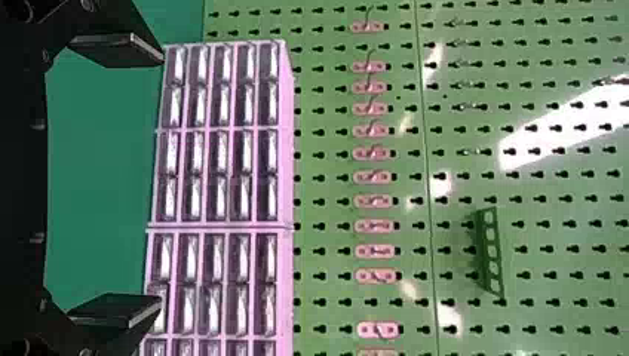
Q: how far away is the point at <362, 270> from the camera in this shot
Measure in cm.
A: approximately 62.9 centimetres
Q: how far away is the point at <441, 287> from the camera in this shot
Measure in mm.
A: approximately 617 millimetres
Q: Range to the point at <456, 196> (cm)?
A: approximately 64.6 centimetres
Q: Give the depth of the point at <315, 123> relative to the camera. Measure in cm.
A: approximately 69.3 centimetres
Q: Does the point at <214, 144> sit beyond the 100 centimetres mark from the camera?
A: no
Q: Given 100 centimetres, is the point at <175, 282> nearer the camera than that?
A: yes
